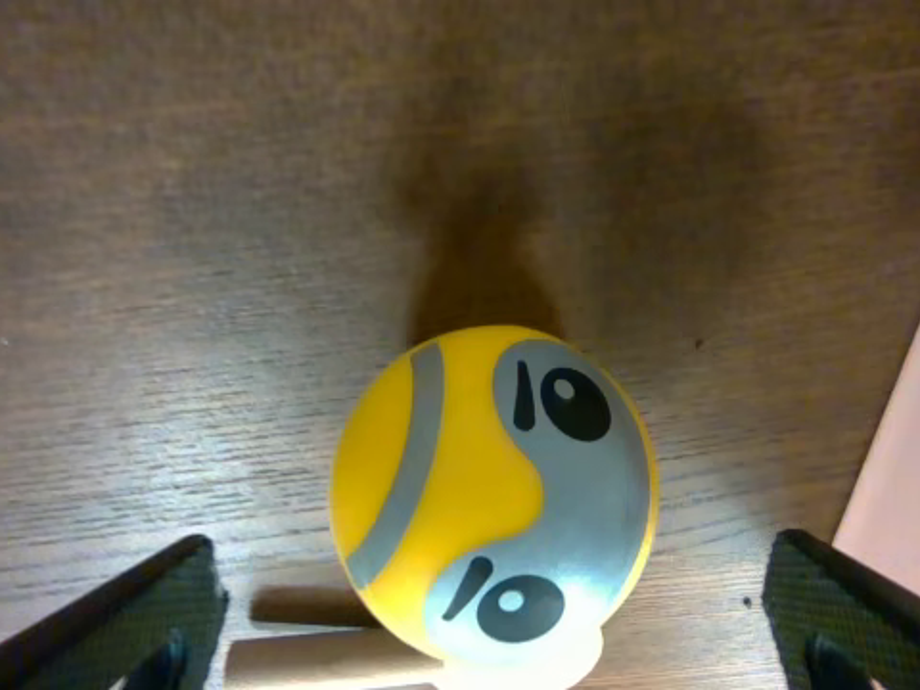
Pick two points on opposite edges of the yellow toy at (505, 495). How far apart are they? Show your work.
True span: about 5.2 cm
Edges: (330, 495), (656, 495)
Span in pixels = 656 - 330 = 326 px
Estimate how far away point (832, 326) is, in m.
0.14
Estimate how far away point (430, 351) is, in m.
0.10
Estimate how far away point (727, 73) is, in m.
0.11
